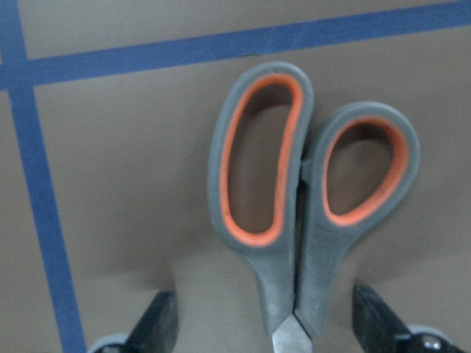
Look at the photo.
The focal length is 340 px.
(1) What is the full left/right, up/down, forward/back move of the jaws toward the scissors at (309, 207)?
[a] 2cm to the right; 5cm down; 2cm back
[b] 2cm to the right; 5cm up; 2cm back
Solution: b
